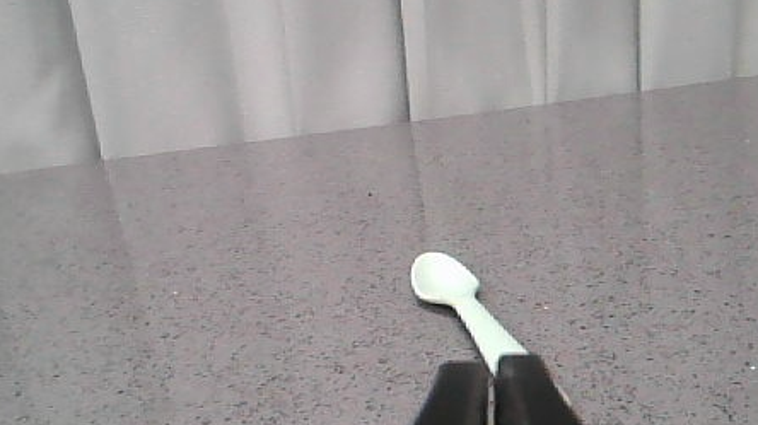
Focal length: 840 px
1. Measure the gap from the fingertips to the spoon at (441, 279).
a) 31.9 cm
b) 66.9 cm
a
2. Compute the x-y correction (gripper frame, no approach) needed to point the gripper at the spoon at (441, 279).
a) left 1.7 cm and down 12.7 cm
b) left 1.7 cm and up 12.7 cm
a
